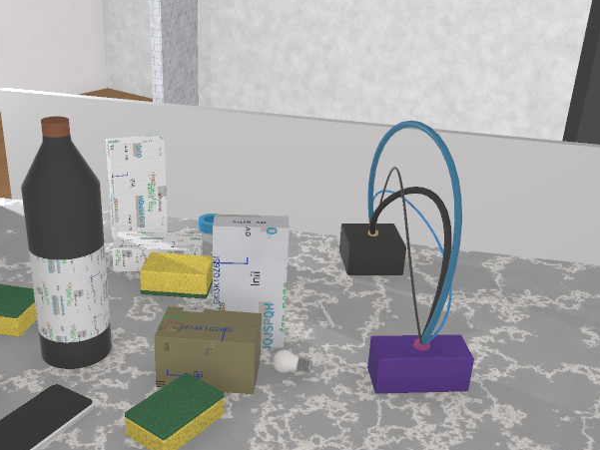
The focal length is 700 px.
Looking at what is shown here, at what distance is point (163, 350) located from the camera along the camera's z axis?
84.2cm

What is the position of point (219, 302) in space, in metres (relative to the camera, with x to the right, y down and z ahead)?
(-0.106, 0.102, 0.920)

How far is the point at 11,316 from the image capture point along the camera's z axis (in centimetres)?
93.4

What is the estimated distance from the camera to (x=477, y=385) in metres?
0.90

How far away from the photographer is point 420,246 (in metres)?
1.26

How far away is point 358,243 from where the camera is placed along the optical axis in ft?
3.73

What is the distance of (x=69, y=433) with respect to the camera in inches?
30.89

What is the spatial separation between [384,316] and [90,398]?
1.423 ft

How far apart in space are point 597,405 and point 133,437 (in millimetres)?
565

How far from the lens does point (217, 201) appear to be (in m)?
1.51

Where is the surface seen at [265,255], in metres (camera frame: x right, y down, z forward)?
(-0.044, 0.039, 0.894)

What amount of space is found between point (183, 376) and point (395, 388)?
0.858ft

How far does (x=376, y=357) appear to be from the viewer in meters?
0.86

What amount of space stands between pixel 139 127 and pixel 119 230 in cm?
33.9

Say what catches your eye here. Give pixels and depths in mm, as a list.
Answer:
- box [137,184]: 1183 mm
